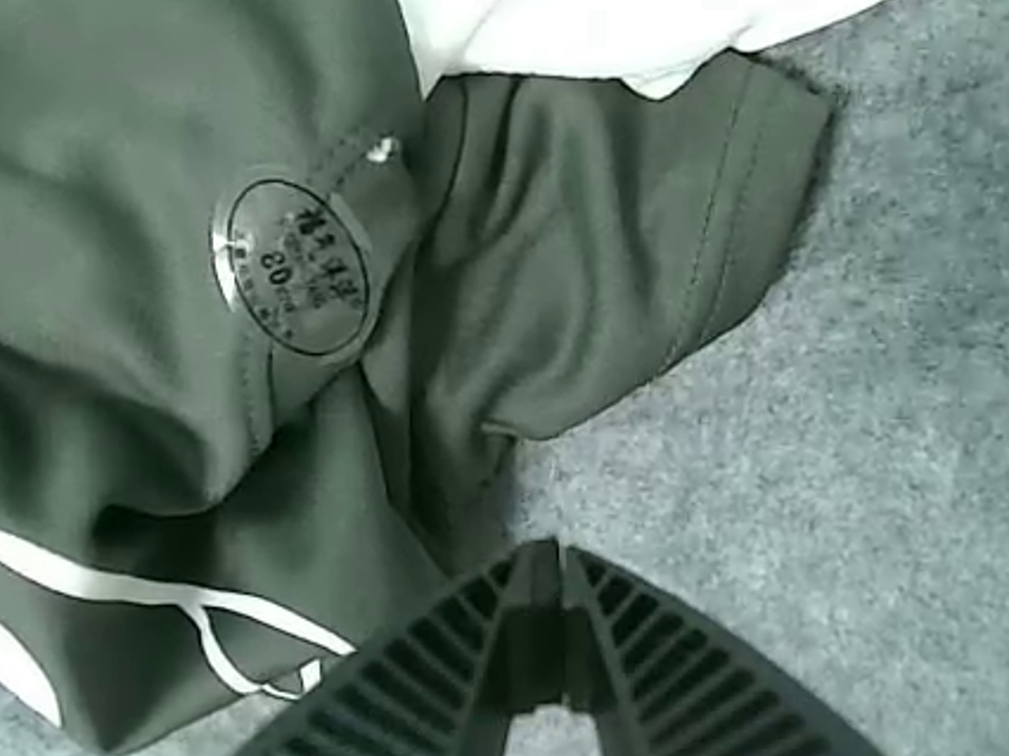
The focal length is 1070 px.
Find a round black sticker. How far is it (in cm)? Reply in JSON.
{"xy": [290, 264], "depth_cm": 18.3}
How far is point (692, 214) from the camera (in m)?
0.212
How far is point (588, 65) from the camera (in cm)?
20.8
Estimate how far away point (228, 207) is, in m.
0.179
